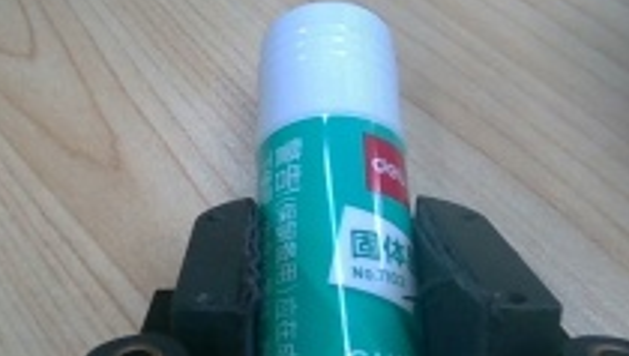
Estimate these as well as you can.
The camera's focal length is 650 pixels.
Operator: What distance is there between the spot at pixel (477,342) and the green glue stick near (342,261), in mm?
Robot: 20
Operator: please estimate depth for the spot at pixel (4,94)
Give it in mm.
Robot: 141
